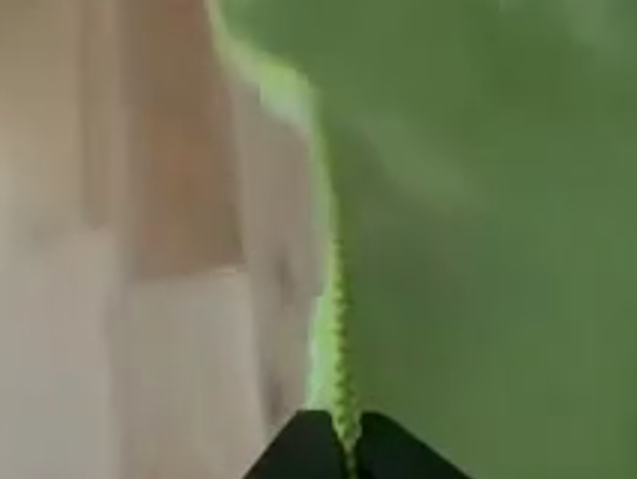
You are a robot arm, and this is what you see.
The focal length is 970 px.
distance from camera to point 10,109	12.7 inches
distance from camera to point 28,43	13.0 inches
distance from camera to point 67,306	11.5 inches
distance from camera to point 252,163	11.5 inches
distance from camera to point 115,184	11.9 inches
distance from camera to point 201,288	11.1 inches
